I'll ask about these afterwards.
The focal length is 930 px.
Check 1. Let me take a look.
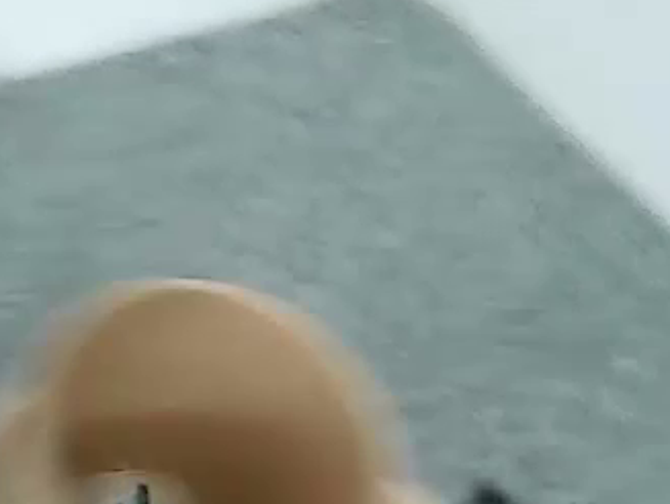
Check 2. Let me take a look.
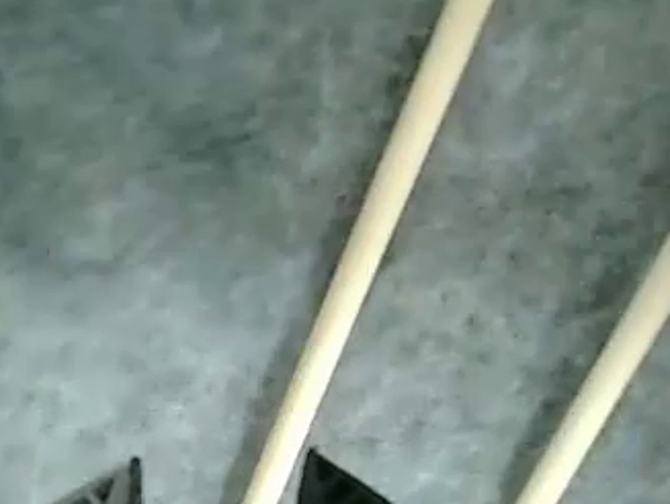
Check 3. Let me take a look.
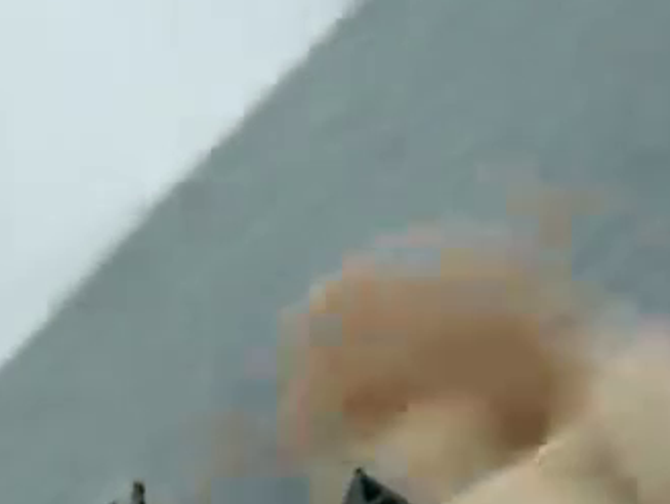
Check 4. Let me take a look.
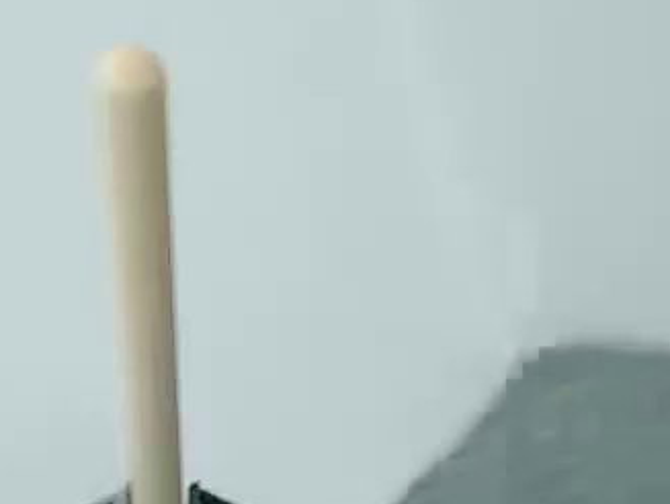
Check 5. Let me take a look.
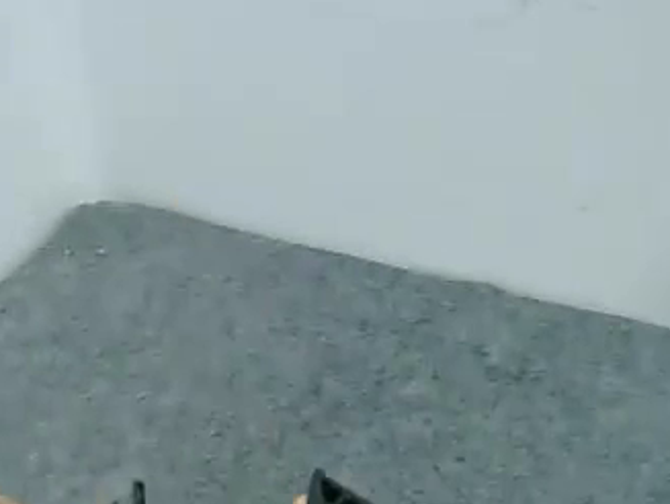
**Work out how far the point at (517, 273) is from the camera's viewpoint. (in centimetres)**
Approx. 62.8 cm.

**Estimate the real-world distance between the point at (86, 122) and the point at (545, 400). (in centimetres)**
Approx. 38.4 cm.

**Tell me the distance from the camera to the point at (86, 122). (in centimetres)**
Approx. 68.9 cm.

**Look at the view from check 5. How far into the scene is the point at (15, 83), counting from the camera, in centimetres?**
Approx. 60.9 cm.

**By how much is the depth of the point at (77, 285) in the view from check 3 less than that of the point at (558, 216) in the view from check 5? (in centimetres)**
19.3 cm.

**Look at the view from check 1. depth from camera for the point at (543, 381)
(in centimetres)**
Approx. 39.2 cm.

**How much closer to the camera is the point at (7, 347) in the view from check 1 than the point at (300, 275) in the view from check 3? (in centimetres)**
11.9 cm.

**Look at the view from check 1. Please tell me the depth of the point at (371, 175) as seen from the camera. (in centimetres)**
Approx. 39.4 cm.

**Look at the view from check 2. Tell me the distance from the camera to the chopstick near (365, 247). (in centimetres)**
Approx. 14.5 cm.

